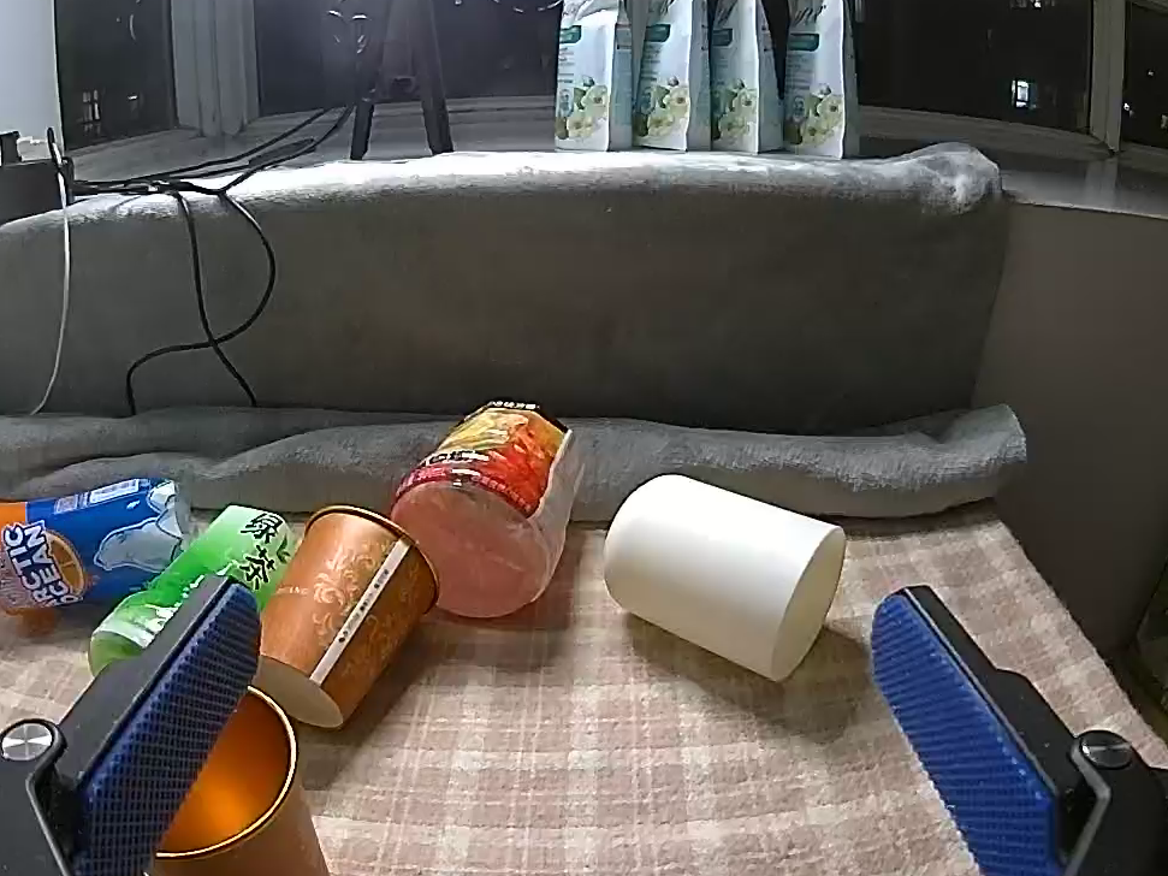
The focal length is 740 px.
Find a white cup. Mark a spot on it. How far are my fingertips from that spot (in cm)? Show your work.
Where the fingertips would meet: pixel (566, 581), depth ≈ 12.9 cm
White cup: pixel (722, 574), depth ≈ 29.5 cm
Forward = object depth − fingertip depth = 29.5 − 12.9 = 16.6 cm
Right of the fingertips ≈ 6.6 cm
Down from the fingertips ≈ 4.5 cm
Straight-line distance = √(forward² + right² + down²) = √(16.6² + 6.6² + 4.5²) = 18.4 cm
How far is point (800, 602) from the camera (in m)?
0.28
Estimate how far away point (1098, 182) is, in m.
1.07
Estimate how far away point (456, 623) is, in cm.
35.5
